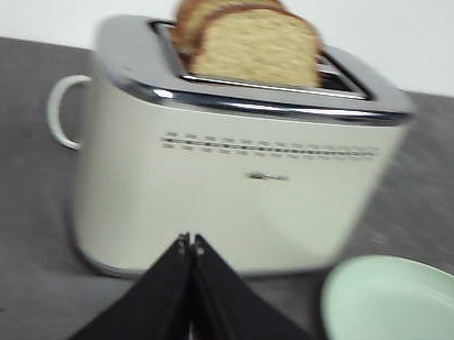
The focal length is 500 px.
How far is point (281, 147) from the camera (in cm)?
35.4
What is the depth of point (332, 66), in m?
0.432
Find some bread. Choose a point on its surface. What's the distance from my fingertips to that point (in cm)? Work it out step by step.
Where the fingertips would meet: at (189, 251), depth ≈ 13.3 cm
Bread: at (263, 44), depth ≈ 36.8 cm
Forward = object depth - fingertip depth = 36.8 - 13.3 = 23.5 cm
Right of the fingertips ≈ 5.4 cm
Down from the fingertips ≈ -10.5 cm
Distance = √(forward² + right² + down²) = √(23.5² + 5.4² + (-10.5)²) = 26.3 cm
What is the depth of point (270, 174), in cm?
36.6
